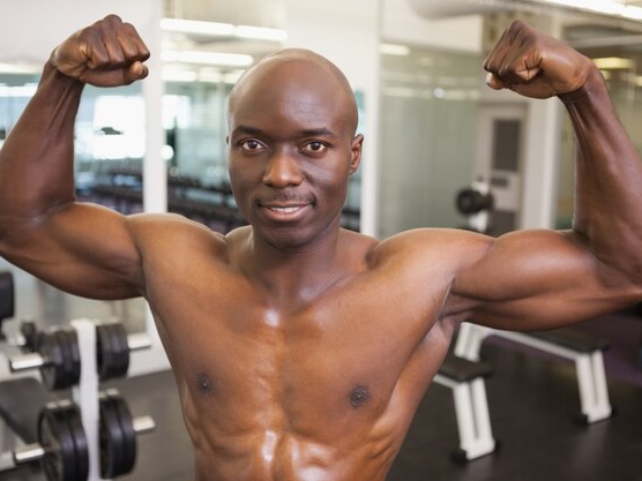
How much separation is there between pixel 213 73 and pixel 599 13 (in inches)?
104

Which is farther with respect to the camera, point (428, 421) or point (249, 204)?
point (428, 421)

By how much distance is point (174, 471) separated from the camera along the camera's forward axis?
10.0ft

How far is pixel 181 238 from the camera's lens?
3.66ft

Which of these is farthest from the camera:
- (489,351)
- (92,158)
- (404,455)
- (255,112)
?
(489,351)

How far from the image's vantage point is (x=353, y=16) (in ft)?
16.0

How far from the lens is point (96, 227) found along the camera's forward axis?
1082mm

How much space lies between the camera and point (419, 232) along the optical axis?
1.10m

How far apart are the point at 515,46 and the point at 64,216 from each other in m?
0.70

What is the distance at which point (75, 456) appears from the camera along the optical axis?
7.68 feet

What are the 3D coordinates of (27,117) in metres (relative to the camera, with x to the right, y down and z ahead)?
(-0.42, -0.18, 1.01)

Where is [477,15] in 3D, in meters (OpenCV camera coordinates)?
(1.31, -1.88, 5.80)

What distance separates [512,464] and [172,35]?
10.2ft

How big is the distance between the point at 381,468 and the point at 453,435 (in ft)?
8.53

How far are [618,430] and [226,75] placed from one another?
3559 mm

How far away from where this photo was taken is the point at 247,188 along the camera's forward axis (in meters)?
0.93

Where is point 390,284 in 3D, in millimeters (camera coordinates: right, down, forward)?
(104, 65, 1029)

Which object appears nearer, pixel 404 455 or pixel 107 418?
pixel 107 418

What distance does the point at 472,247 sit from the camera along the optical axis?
105 cm

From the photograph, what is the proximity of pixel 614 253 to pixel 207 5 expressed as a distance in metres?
4.00

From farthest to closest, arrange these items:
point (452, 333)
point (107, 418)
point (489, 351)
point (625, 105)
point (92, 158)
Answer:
point (625, 105) → point (489, 351) → point (92, 158) → point (107, 418) → point (452, 333)

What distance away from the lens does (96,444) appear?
2.49m

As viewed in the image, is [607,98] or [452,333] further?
[452,333]
